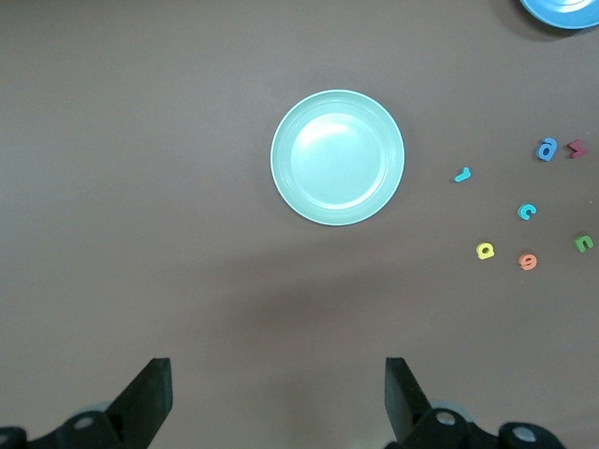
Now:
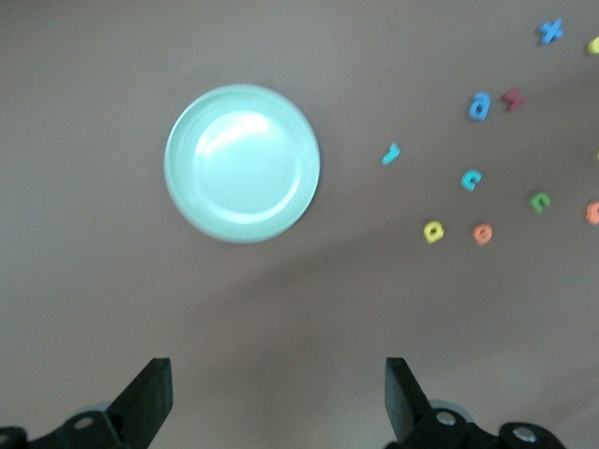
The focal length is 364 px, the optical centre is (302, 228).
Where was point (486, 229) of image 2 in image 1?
[531, 258]
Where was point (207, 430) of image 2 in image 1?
[243, 393]
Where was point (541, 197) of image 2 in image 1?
[585, 240]
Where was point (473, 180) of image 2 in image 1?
[528, 212]
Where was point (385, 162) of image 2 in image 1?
[456, 181]
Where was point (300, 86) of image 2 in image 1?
[398, 102]
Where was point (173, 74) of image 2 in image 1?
[294, 70]
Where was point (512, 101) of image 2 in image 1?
[575, 150]
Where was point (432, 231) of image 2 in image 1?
[484, 250]
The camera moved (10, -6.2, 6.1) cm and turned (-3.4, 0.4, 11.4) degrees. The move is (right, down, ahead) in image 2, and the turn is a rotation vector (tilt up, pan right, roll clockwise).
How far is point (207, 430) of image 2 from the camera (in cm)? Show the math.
Same point in image 1: (243, 393)
Lens distortion: small
With the camera's turn undone = (243, 393) rotated by (3.4, -0.4, -11.4) degrees = (273, 376)
Shift in x = 273 - 207 = 66 px
Pixels from centre = 273 - 302 = -29 px
Depth = (focal length * move right - pixels from centre * move ahead) / shift = (364 * 10 - (-29) * 6.1) / 66 = (3640 - (-176.9)) / 66 = 3816.9 / 66 = 57.8 cm
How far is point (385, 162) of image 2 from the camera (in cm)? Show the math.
Same point in image 1: (456, 181)
Lens distortion: small
With the camera's turn undone = (456, 181) rotated by (3.4, -0.4, -11.4) degrees = (440, 129)
Shift in x = 440 - 385 = 55 px
Pixels from centre = 440 - 302 = 138 px
Depth = (focal length * move right - pixels from centre * move ahead) / shift = (364 * 10 - 138 * 6.1) / 55 = (3640 - 841.8) / 55 = 2798.2 / 55 = 50.9 cm
